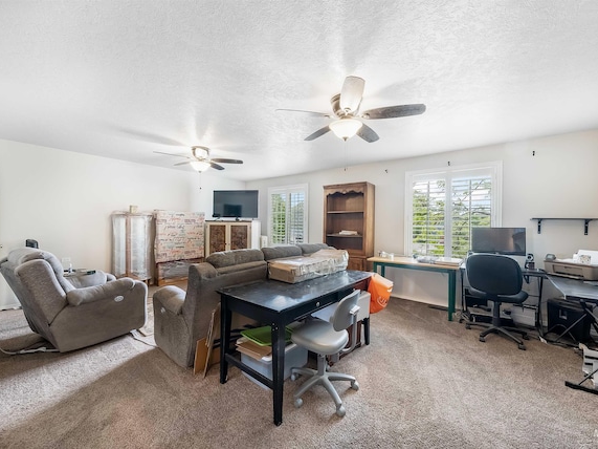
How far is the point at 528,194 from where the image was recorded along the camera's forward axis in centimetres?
347

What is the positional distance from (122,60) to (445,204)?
4.28m

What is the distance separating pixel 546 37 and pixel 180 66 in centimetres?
241

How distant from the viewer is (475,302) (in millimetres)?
3579

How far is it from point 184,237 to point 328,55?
14.9 ft

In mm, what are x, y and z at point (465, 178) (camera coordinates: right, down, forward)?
(2514, -688, 3871)

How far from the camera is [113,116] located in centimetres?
277

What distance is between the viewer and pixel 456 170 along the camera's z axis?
3934 mm

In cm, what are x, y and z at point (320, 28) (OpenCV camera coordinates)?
(13, -115, 150)

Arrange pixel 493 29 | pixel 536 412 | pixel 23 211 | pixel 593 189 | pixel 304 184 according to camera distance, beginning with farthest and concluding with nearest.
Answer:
pixel 304 184, pixel 23 211, pixel 593 189, pixel 536 412, pixel 493 29

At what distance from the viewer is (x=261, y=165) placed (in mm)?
5017

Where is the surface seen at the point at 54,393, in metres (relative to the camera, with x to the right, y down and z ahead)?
(-1.83, 1.27, 1.87)

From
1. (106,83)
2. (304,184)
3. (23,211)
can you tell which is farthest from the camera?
(304,184)

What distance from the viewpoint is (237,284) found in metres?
2.13

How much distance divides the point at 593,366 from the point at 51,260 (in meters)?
5.08

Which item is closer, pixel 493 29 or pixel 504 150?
pixel 493 29

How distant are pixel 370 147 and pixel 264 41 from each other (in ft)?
8.39

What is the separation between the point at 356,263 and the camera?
4559 millimetres

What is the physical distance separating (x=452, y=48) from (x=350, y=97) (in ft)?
2.26

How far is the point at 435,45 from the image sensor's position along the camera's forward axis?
1.64 metres

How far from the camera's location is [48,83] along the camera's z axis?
210 cm

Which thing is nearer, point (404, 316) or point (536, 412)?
point (536, 412)
